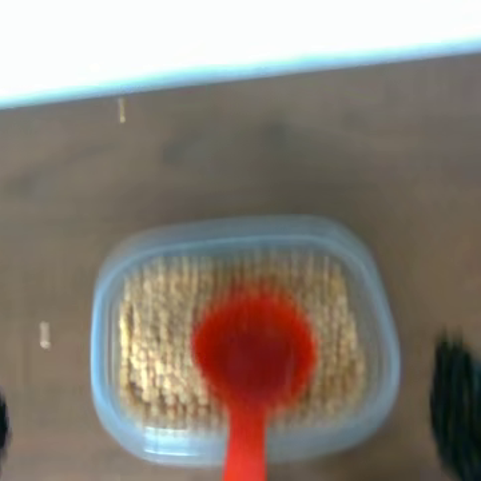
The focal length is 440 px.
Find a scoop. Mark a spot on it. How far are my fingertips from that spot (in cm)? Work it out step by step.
Where the fingertips would meet: pixel (200, 397), depth: about 9.5 cm
Scoop: pixel (254, 348), depth: about 23.2 cm
Ahead = object depth - fingertip depth = 23.2 - 9.5 = 13.7 cm
Right of the fingertips: about 2.9 cm
Down from the fingertips: about 2.4 cm
Total distance = sqrt(ahead^2 + right^2 + down^2) = sqrt(13.7^2 + 2.9^2 + 2.4^2) = 14.2 cm
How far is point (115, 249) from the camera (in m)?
0.34
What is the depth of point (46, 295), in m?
0.32
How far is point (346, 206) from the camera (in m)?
0.35
